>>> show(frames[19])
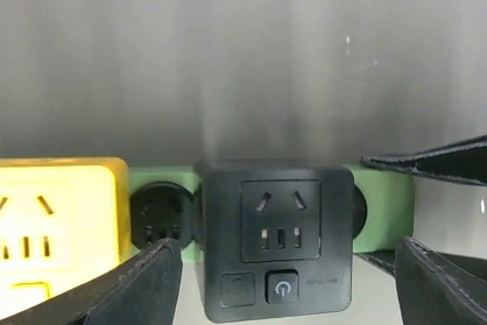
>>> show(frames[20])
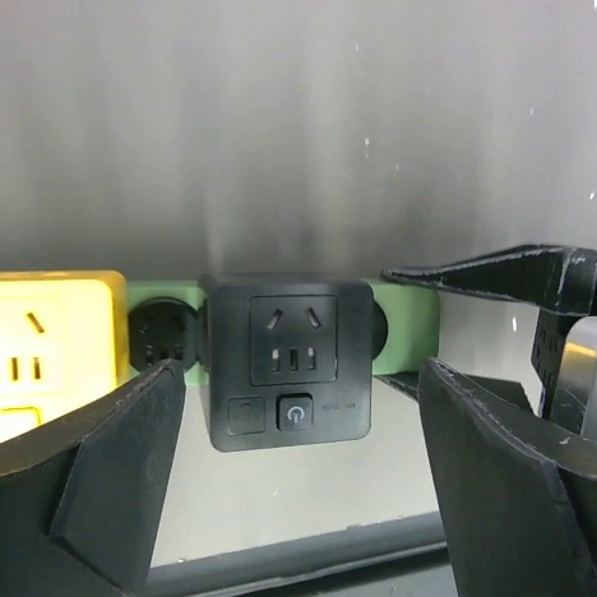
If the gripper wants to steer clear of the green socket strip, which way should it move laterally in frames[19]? left
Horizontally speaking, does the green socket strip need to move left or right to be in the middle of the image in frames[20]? left
